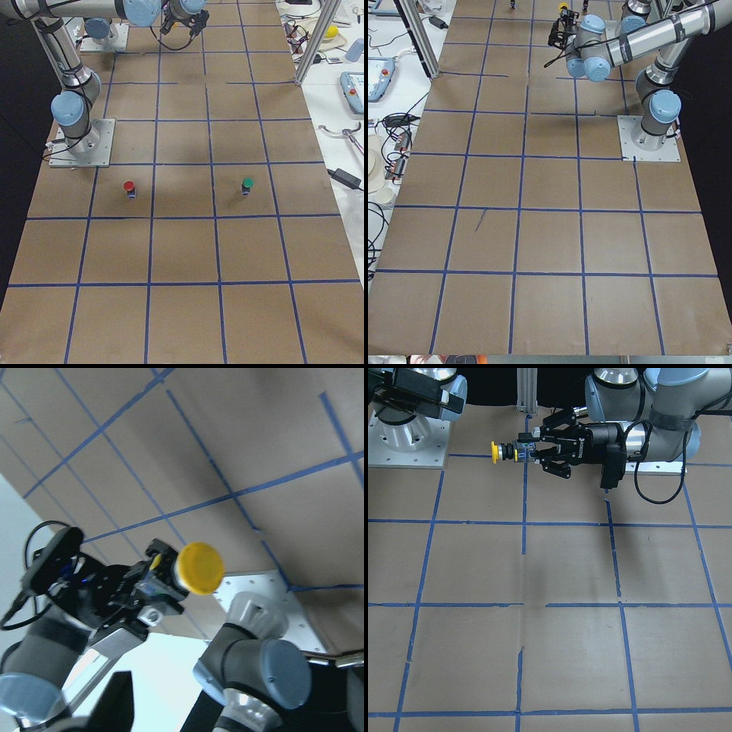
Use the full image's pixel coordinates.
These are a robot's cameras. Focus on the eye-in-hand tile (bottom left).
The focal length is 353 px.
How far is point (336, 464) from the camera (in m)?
0.502
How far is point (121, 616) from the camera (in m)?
0.408
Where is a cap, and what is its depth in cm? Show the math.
Position in the image: (201, 568)
Edges: (176, 568), (224, 568)
Apparent size = 224 - 176 = 48 px
Physical size ≈ 4.8 cm
Distance from the camera = focal length * physical size / apparent size = 353 * 4.8 / 48 = 35.3 cm
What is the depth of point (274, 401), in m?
0.502
